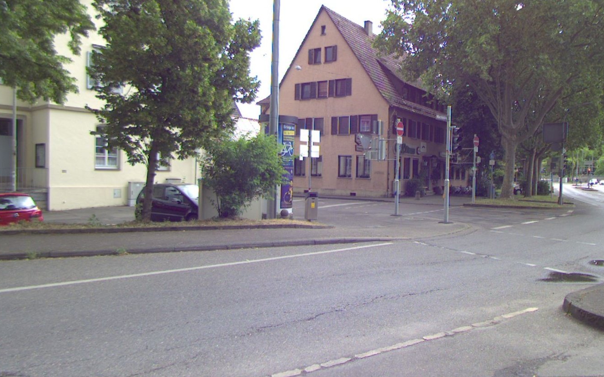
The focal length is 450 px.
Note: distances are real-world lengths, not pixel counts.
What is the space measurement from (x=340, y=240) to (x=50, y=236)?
19.1ft

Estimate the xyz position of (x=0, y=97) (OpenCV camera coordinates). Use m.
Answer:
(-13.97, -4.10, 22.09)

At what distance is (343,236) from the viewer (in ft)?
34.2

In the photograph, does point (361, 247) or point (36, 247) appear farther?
point (361, 247)

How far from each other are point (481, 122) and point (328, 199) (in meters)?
15.9

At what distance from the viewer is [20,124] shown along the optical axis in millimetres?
22620

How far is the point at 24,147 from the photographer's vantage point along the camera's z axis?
2290 centimetres

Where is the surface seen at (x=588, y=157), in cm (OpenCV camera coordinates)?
(4999, -510, 7415)

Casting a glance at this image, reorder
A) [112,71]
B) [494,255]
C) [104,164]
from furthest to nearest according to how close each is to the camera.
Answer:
[104,164] → [112,71] → [494,255]

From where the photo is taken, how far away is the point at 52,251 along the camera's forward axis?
8.01 meters

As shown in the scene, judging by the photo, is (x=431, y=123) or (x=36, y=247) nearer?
(x=36, y=247)

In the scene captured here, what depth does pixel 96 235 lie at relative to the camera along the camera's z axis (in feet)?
30.6

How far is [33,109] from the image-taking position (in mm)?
22437

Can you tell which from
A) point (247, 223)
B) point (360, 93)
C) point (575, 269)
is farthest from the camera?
point (360, 93)

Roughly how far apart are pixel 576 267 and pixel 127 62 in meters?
10.0

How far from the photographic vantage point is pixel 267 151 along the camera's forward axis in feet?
40.5

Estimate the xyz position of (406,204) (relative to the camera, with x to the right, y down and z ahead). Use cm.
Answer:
(571, 84, 2403)

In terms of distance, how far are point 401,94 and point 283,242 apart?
1217 inches

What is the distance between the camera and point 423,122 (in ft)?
123

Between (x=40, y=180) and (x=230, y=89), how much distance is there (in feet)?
48.0

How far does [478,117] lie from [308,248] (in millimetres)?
30351

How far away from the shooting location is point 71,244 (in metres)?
8.38

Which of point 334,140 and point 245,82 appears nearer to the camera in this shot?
point 245,82
